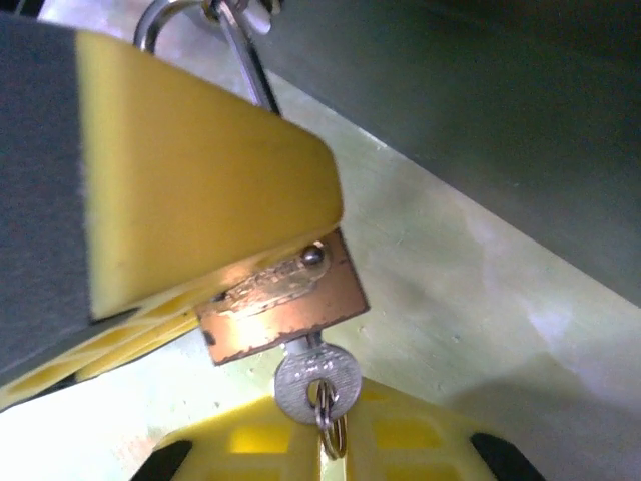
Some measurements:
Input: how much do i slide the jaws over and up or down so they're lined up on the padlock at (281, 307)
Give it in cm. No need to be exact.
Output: Left by 1 cm; up by 4 cm
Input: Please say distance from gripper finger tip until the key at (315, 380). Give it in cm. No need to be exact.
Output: 3 cm
